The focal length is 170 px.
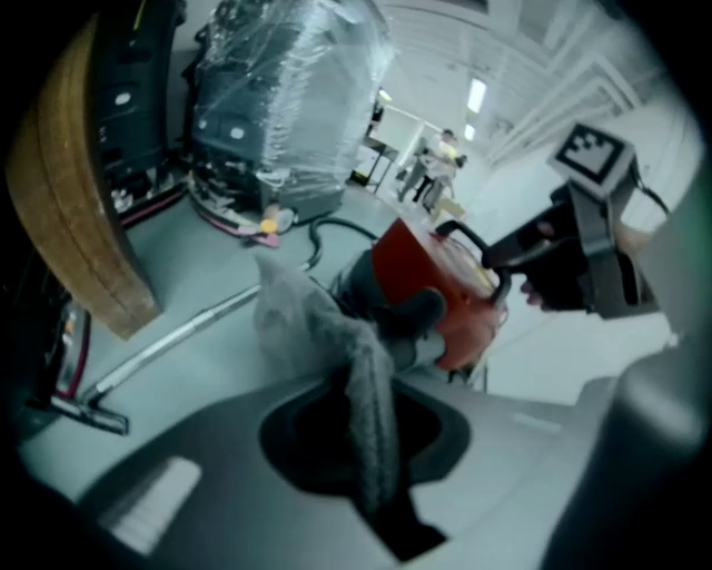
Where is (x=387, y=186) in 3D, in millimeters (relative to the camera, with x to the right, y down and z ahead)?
(678, -2253, 3463)

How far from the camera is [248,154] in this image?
0.410 metres

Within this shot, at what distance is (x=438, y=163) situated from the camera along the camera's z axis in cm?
245.0

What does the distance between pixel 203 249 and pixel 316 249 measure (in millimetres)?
452

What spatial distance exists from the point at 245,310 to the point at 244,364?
0.524 ft

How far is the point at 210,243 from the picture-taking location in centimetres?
51.1

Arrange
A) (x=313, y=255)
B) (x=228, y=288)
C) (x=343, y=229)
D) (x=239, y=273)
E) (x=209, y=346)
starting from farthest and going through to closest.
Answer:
(x=343, y=229) → (x=313, y=255) → (x=239, y=273) → (x=228, y=288) → (x=209, y=346)

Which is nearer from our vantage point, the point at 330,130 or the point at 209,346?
the point at 209,346

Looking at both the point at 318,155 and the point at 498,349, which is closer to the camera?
the point at 318,155

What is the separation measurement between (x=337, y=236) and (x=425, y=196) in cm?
322.7

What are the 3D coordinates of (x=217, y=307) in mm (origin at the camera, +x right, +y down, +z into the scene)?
(-386, 62, 379)

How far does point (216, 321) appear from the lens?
0.376 meters

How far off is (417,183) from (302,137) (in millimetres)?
3065

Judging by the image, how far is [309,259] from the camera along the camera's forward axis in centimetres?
64.9

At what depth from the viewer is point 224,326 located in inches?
14.94

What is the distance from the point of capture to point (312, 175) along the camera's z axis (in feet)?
1.996

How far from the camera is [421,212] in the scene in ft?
10.829
